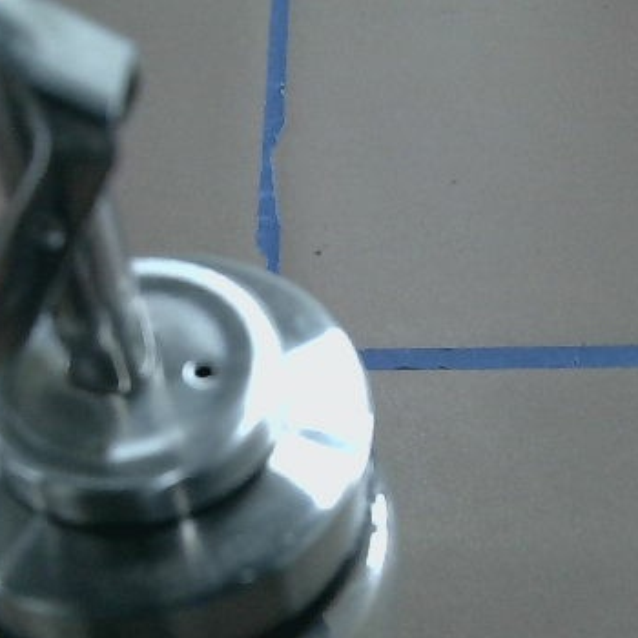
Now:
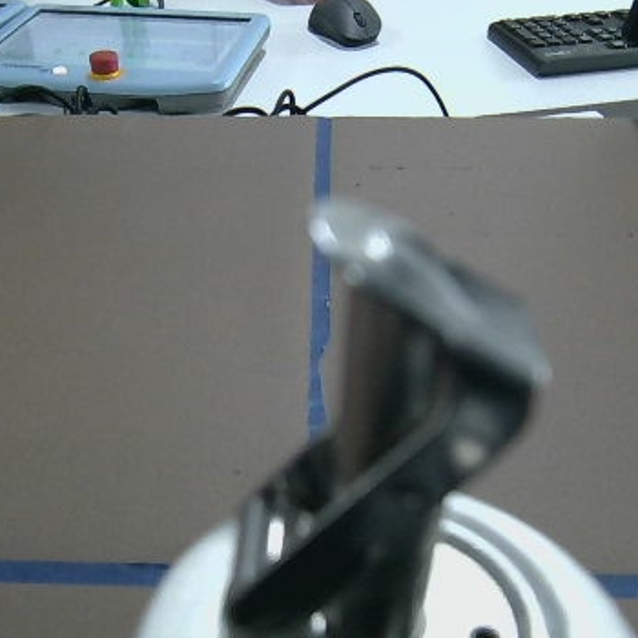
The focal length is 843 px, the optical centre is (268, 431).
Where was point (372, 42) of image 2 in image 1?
out of view
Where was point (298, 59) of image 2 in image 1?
out of view
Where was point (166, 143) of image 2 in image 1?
out of view
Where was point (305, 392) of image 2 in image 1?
[255, 184]
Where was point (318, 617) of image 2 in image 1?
moved
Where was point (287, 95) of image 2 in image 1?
out of view
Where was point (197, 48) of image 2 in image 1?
out of view
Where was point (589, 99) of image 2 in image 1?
out of view
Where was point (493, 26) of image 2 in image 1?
out of view
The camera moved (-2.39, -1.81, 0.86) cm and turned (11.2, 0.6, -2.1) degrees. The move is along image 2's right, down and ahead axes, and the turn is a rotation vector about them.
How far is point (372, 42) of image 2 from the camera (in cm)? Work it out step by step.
Same point in image 1: out of view, so can't triangulate
Depth ≈ 98.1 cm
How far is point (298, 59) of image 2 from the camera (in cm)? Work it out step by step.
Same point in image 1: out of view, so can't triangulate
Depth ≈ 94.2 cm
